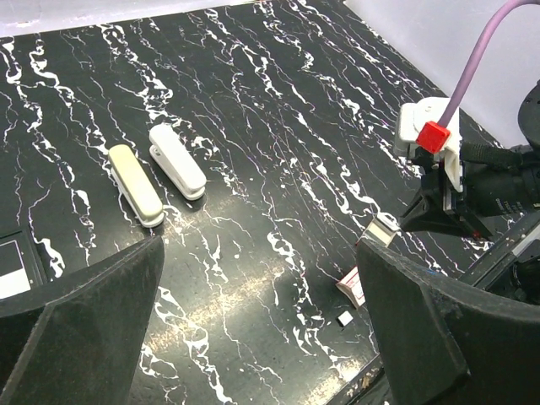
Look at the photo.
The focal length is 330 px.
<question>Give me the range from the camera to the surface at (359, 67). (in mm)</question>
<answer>718 millimeters</answer>
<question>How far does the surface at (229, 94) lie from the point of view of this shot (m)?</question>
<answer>0.580 meters</answer>
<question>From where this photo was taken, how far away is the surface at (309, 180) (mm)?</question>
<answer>520 millimeters</answer>
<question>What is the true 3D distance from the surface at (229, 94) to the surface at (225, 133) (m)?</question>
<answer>0.095 meters</answer>
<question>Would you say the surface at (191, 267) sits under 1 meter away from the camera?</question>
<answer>yep</answer>
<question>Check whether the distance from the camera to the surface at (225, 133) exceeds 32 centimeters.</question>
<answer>yep</answer>
